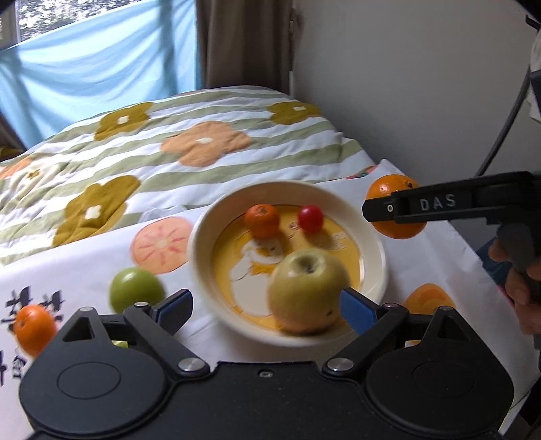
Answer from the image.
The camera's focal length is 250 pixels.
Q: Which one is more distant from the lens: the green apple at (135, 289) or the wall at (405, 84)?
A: The wall is the farther one.
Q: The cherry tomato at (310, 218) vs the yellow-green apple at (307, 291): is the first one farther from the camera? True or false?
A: True.
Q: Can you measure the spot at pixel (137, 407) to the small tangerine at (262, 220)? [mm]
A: The distance is about 234 mm.
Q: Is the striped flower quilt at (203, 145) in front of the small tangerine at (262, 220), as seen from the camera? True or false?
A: False.
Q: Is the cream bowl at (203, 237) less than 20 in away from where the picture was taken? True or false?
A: True.
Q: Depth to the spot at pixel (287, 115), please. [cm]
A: About 89.2 cm.
